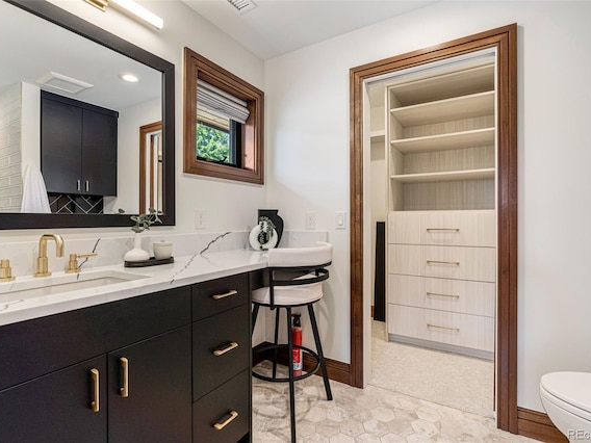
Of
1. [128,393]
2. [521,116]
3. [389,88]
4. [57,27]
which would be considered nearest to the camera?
[128,393]

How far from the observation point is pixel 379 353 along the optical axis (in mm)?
2558

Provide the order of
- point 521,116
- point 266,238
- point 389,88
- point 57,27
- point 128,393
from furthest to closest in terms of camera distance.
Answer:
point 389,88 → point 266,238 → point 521,116 → point 57,27 → point 128,393

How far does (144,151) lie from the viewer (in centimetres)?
164

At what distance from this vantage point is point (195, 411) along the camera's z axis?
1.20 m

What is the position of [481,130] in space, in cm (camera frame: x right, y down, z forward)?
(145, -71, 236)

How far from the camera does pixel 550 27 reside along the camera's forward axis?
4.92 feet

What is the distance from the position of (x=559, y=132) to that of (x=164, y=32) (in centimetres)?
214

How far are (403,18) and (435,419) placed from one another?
7.80ft

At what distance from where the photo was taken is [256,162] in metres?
2.36

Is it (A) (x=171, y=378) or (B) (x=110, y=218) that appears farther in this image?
(B) (x=110, y=218)

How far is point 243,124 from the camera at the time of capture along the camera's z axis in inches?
93.7

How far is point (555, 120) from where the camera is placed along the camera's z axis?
1486 millimetres

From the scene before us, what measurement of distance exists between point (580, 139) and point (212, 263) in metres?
1.88

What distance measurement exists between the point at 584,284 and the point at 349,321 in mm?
1255

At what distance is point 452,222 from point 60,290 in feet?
8.42

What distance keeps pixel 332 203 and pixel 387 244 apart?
0.94 metres

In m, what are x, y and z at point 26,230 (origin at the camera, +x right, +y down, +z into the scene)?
(-1.06, 0.04, 1.23)

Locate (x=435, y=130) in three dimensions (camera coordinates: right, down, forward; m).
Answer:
(1.41, -0.92, 3.05)

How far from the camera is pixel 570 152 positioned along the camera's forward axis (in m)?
1.46

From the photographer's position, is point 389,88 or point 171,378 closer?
point 171,378

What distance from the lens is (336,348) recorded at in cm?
211

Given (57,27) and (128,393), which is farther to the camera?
(57,27)
